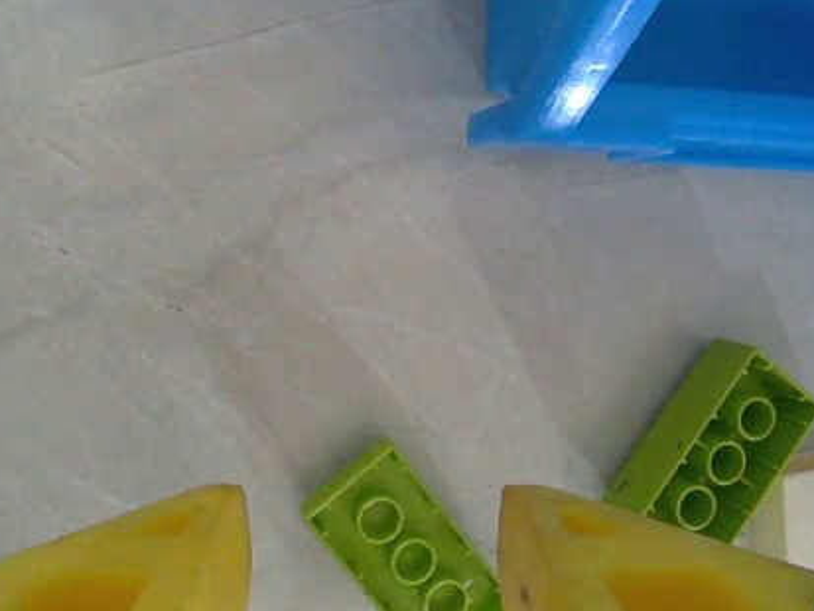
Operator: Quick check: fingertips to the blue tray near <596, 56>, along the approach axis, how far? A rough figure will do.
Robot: 3 in.
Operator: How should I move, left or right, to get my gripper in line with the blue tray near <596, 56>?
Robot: Right.
